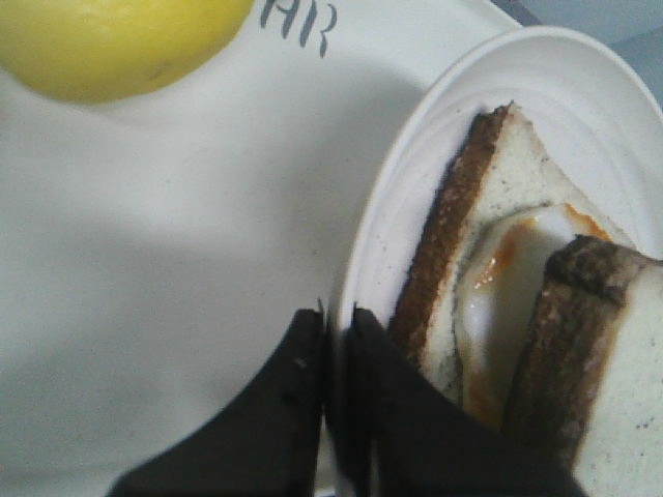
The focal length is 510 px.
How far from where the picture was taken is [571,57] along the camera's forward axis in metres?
0.172

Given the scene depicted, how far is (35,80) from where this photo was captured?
0.424ft

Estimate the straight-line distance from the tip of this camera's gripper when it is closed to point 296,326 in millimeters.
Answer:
20

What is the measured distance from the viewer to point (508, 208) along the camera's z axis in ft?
0.516

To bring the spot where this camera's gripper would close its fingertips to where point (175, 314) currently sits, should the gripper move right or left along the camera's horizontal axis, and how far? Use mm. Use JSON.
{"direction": "left", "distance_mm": 55}

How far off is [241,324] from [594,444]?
12.4 cm

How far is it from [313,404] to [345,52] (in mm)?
216

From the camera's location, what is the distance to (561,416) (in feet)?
0.418

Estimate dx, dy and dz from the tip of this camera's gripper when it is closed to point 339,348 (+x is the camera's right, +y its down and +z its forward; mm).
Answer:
(2, -8, -12)

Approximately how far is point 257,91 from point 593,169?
140 millimetres

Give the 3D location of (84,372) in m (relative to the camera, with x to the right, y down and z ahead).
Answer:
(-0.077, 0.045, 0.160)

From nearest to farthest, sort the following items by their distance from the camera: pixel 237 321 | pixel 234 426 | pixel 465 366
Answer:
pixel 234 426, pixel 465 366, pixel 237 321

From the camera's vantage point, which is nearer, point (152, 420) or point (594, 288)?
point (594, 288)

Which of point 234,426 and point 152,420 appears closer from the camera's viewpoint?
point 234,426

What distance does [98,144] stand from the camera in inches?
6.74

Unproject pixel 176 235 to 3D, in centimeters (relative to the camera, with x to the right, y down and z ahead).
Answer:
(-5.6, 0.3, 18.6)

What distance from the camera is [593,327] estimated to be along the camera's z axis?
0.129 meters

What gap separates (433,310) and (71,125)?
0.128m

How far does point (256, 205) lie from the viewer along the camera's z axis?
0.211 metres

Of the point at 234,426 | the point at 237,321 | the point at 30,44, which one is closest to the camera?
the point at 234,426

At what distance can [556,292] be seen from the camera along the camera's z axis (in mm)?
140

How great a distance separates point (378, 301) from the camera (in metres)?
0.147

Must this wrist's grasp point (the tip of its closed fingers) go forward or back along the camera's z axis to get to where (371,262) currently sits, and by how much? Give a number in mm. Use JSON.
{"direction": "forward", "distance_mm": 29}

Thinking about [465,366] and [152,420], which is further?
[152,420]

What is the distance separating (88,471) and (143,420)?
21 millimetres

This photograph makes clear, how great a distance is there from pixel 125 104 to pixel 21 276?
0.066 m

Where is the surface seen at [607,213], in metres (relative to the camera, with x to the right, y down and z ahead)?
(0.112, -0.006, 0.210)
